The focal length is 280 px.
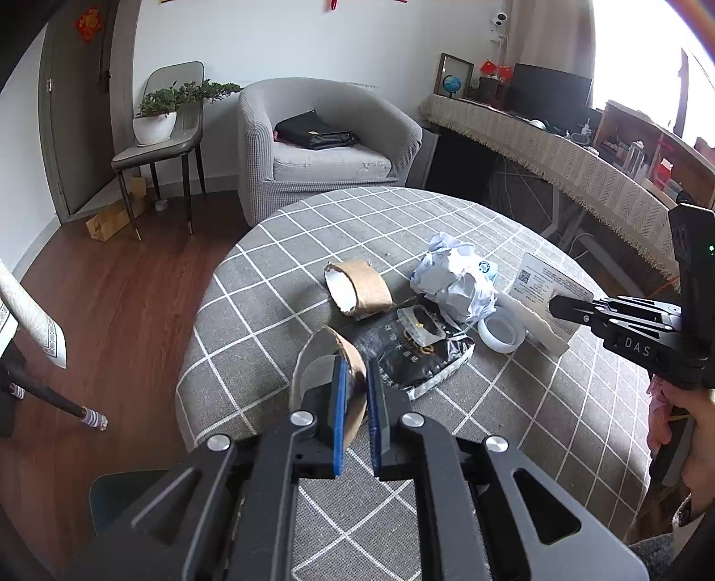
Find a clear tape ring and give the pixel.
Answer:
(501,333)

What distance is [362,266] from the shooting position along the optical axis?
17.1 cm

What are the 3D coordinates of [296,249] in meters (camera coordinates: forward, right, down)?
(0.231, -0.050, -0.040)

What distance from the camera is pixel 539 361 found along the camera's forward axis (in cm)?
17.9

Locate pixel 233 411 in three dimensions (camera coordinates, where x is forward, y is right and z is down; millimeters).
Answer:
(125, -64, 60)

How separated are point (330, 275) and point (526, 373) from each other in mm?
167

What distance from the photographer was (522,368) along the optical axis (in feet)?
0.57

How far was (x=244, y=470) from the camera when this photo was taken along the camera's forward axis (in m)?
0.06

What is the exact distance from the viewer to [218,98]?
0.90m

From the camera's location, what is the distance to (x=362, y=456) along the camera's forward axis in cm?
12.1

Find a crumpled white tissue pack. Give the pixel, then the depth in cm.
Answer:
[460,277], 15.8 cm

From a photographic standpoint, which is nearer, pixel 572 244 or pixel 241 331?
pixel 241 331

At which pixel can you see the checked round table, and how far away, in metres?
(277, 277), 0.203 metres

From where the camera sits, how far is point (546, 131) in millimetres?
682

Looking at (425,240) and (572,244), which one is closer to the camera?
(425,240)

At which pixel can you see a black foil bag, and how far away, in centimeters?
(414, 349), 15.1 centimeters

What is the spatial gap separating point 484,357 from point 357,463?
115 millimetres

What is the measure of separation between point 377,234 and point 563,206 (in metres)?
1.11

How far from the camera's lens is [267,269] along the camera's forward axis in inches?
8.21

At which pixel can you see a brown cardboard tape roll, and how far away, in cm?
(320, 353), 12.4 cm

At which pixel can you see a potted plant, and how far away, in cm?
(157,121), 75.7 cm

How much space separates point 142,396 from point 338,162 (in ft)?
3.30

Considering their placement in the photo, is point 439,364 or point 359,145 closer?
point 439,364
